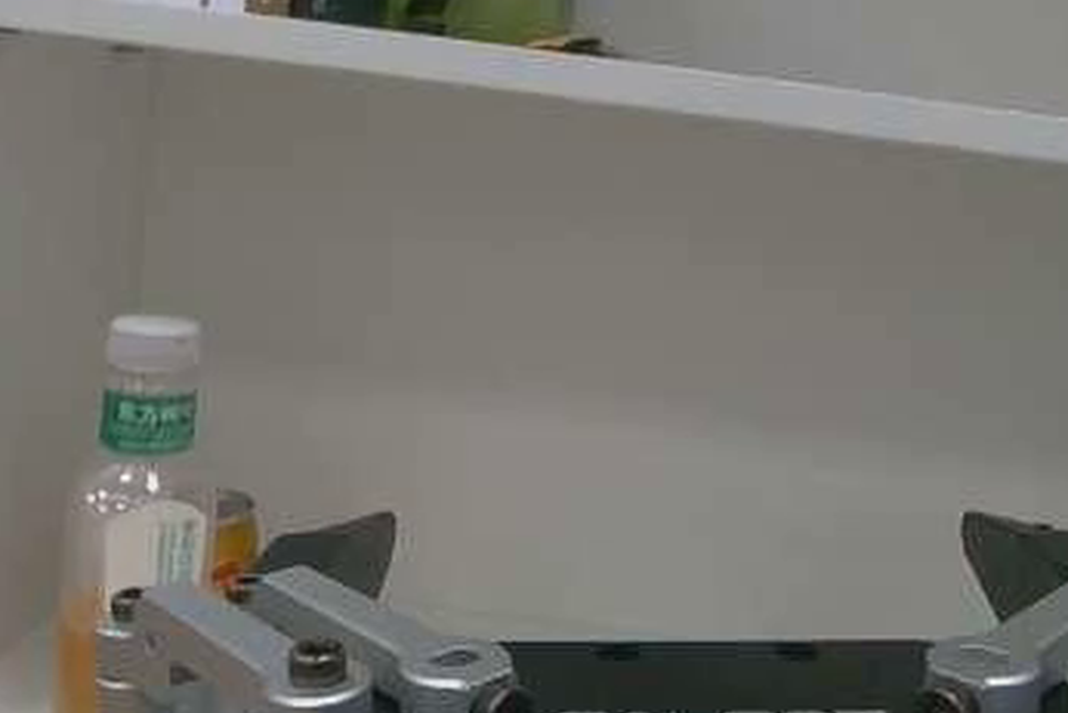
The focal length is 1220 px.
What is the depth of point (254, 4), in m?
0.557
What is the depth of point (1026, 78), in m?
0.739
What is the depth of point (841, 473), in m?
0.767
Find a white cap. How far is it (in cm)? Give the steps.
Pixel: (143, 347)
Endpoints: (109, 344), (199, 344)
Size in the image = 199 - 109 = 90 px
Physical size ≈ 3.8 cm
Depth = focal length × physical size / size in the image = 1220 × 3.8 / 90 = 51.5 cm
